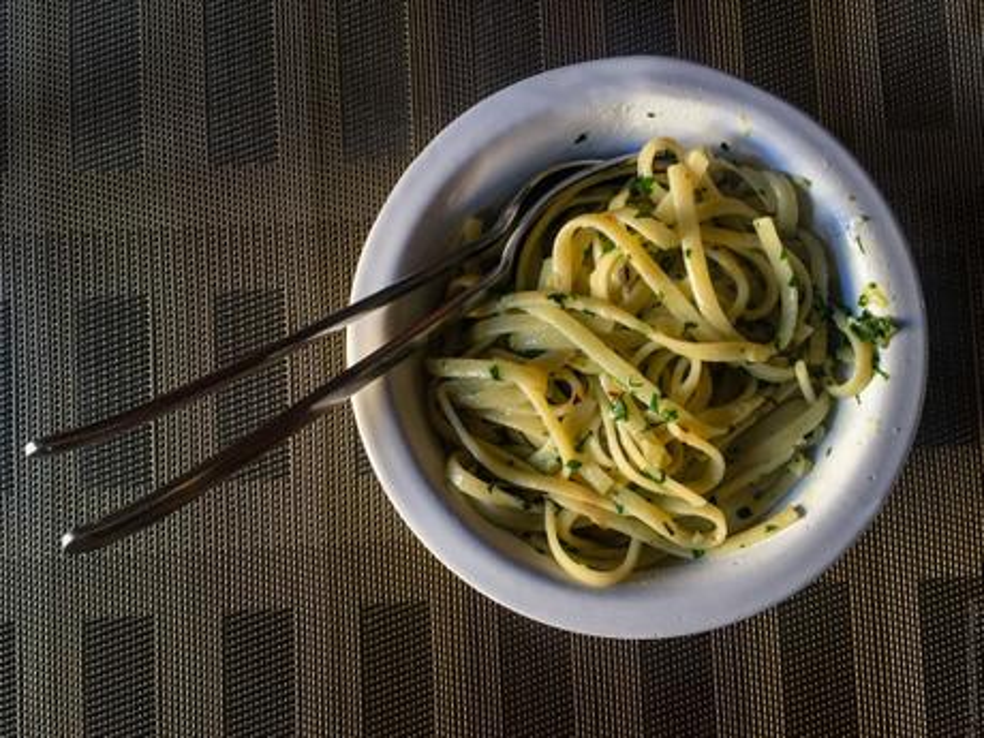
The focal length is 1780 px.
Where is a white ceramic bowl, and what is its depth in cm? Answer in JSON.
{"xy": [612, 131], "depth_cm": 55.3}
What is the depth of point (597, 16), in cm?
62.2
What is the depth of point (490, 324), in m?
0.555
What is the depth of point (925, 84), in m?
0.622
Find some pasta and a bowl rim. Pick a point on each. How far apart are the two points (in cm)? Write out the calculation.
Pasta: pixel (651, 371), depth ≈ 54.9 cm
Bowl rim: pixel (488, 557), depth ≈ 53.8 cm
Difference in the image plane ≈ 7.5 cm
Depth difference = 54.9 - 53.8 = 1.1 cm
Distance = √(difference in the image plane² + depth difference²) = √(7.5² + 1.1²) = 7.6 cm
